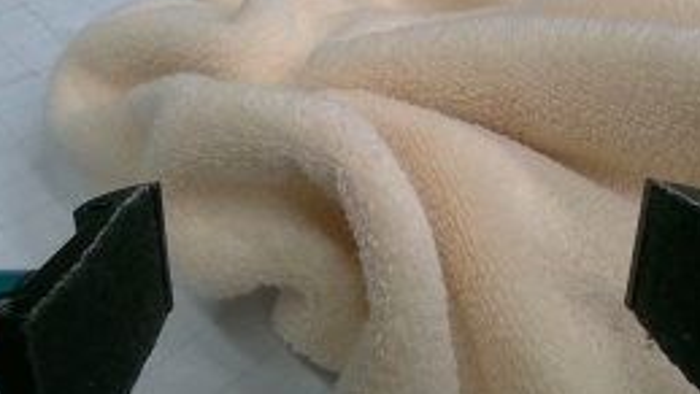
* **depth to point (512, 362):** 5 inches
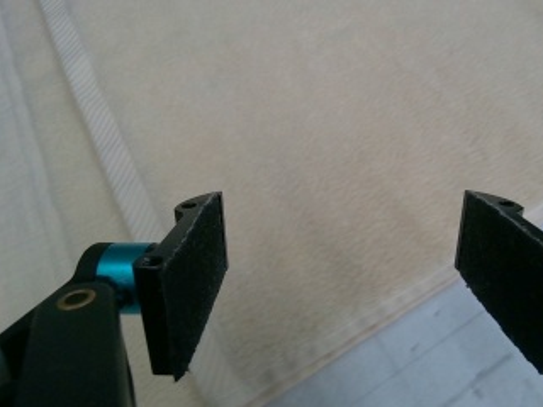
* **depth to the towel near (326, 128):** 8 inches
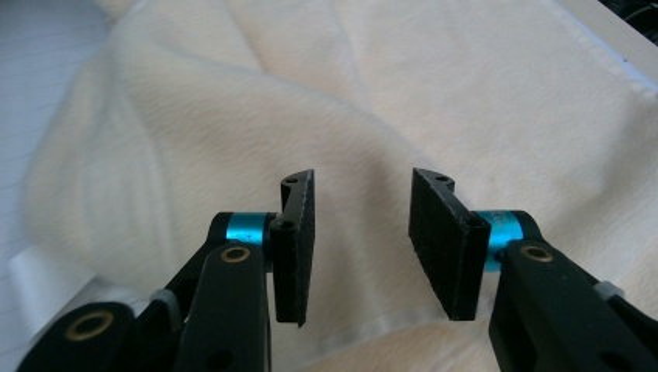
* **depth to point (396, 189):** 6 inches
